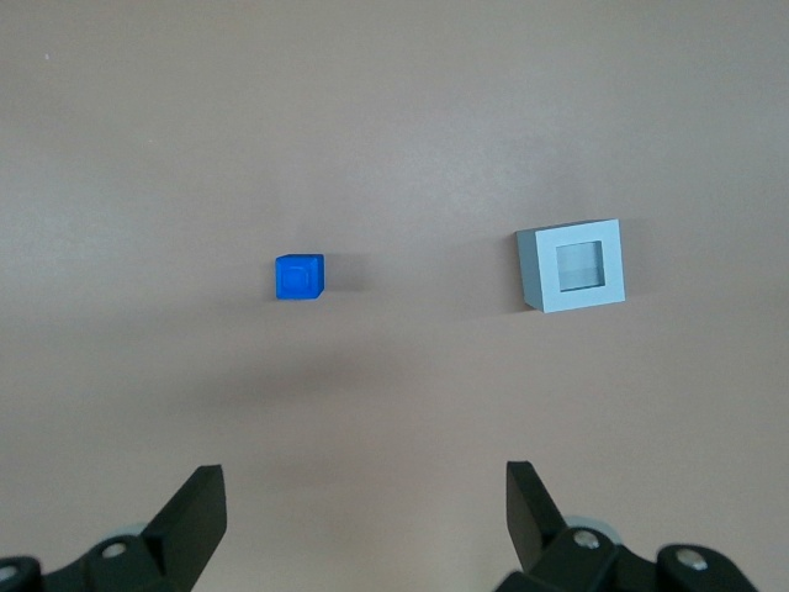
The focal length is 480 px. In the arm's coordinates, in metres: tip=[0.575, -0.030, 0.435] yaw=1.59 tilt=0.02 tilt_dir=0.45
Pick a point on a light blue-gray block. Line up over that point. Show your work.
Light blue-gray block: pixel (571, 262)
Where the gripper would land: (391, 289)
Gap right in the picture: about 0.198 m
Gap up in the picture: about 0.035 m
Picture right, in the arm's axes = (cos(yaw), sin(yaw)) = (cos(1.59), sin(1.59)) = (-0.019, 1.000)
Picture up, in the arm's axes = (-sin(yaw), cos(yaw)) = (-1.000, -0.019)
Move = gap right * picture right + gap up * picture up = 0.198 * (-0.019, 1.000) + 0.035 * (-1.000, -0.019) = (-0.039, 0.197) m
Target = tip + move = (0.575, -0.030) + (-0.039, 0.197) = (0.536, 0.167) m
Length of the move = sqrt((-0.039)^2 + 0.197^2) = 0.201 m
Lined up before the move (within 0.02 m)? 0.201 >= 0.02, so no
